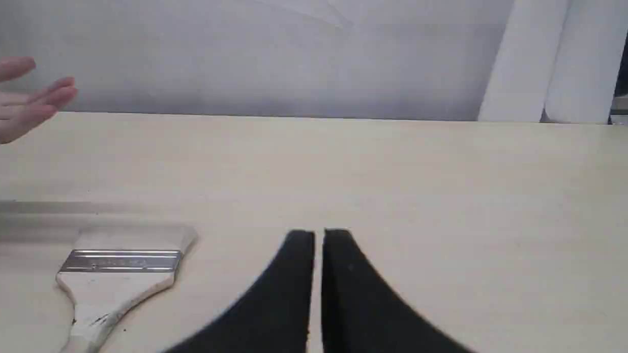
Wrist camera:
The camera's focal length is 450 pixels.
point x=291, y=37 depth estimate: 652 mm
measured depth of point x=350, y=313: 77 mm
est. distance point x=192, y=200 to point x=422, y=124: 371 mm
